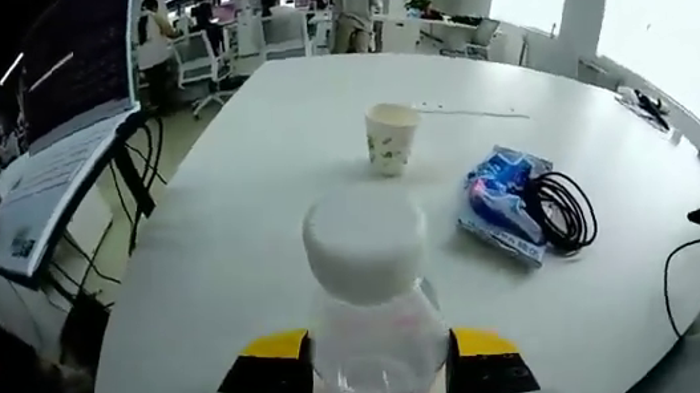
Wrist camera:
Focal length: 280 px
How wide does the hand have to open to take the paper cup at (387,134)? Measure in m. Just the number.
0.057
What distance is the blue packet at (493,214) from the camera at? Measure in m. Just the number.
0.299
